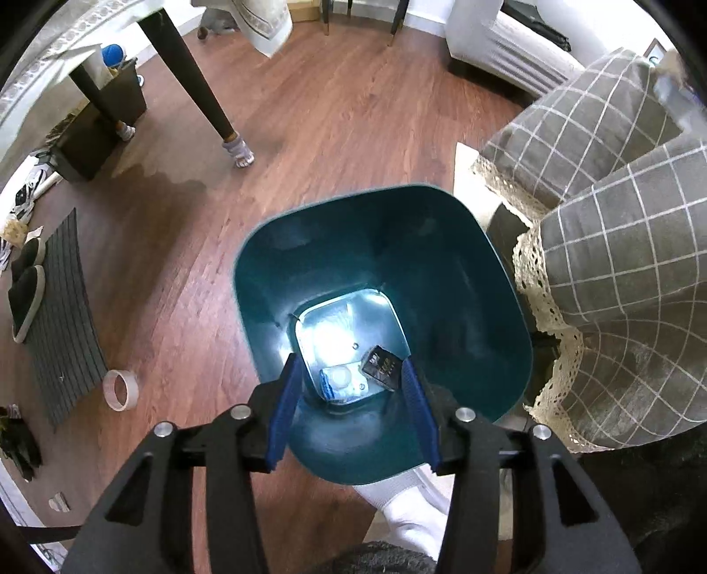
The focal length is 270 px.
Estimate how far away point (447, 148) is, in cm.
63.2
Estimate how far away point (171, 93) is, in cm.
63.0
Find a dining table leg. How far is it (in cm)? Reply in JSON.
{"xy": [207, 103], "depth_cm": 35.3}
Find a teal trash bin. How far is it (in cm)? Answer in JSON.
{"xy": [442, 247], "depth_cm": 29.5}
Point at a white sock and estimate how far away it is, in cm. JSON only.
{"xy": [407, 512], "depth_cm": 30.7}
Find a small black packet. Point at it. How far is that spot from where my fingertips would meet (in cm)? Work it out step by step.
Where the fingertips would meet: pixel (351, 363), depth ~ 13.1 cm
Small black packet: pixel (382, 368), depth ~ 43.5 cm
Ahead = object depth - fingertip depth = 43.5 - 13.1 = 30.4 cm
Right of the fingertips ~ 5.1 cm
Down from the fingertips ~ 9.0 cm
Total distance = sqrt(ahead**2 + right**2 + down**2) = sqrt(30.4**2 + 5.1**2 + 9.0**2) = 32.1 cm
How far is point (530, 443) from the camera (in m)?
0.060
